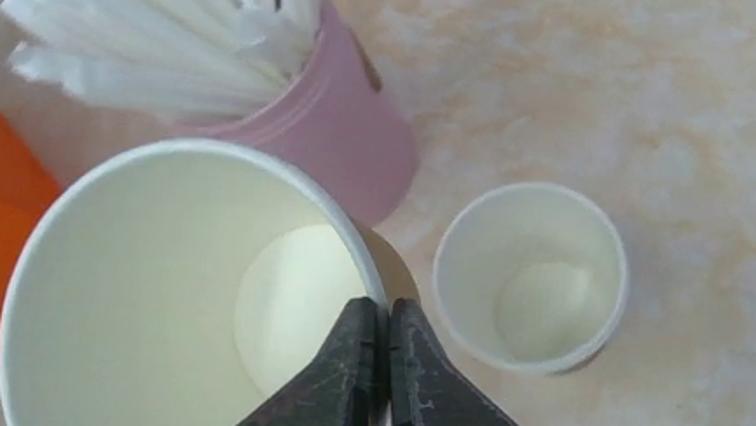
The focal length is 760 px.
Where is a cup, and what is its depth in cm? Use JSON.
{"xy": [192, 266], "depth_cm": 20.2}
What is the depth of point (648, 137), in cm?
46.3
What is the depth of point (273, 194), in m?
0.189
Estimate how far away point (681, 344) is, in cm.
41.4
